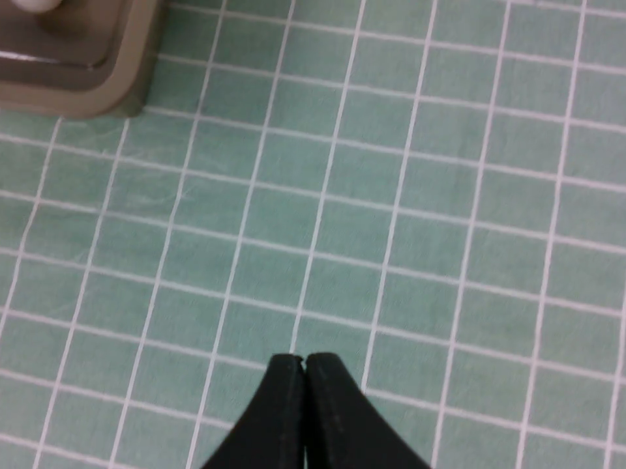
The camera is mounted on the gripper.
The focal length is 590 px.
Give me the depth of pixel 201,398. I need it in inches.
14.7 in
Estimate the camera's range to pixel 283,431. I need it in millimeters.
85 mm
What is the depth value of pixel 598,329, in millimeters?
369 mm
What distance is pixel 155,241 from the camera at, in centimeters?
39.5 cm
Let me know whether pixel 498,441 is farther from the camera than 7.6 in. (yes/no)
yes
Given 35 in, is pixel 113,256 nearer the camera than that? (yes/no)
yes
